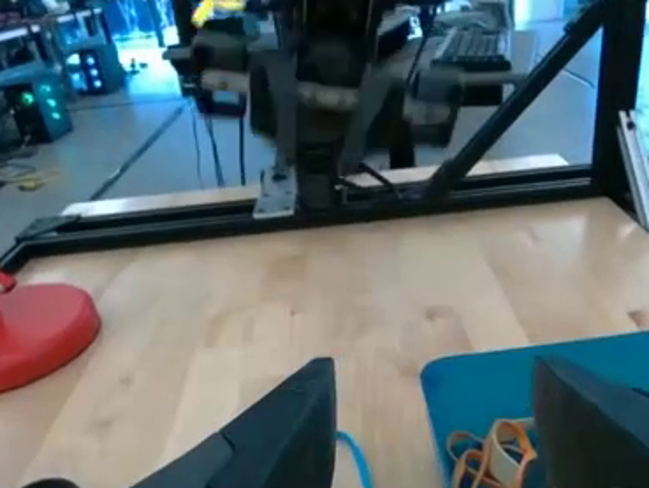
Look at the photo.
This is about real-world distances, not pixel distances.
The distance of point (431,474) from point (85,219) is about 60 centimetres.
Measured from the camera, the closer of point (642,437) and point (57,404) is point (642,437).
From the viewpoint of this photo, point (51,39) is 477 centimetres away.
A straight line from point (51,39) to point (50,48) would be 7 centimetres long.
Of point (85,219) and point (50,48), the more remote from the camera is point (50,48).
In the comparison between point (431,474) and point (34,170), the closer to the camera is point (431,474).
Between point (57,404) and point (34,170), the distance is 398 centimetres.
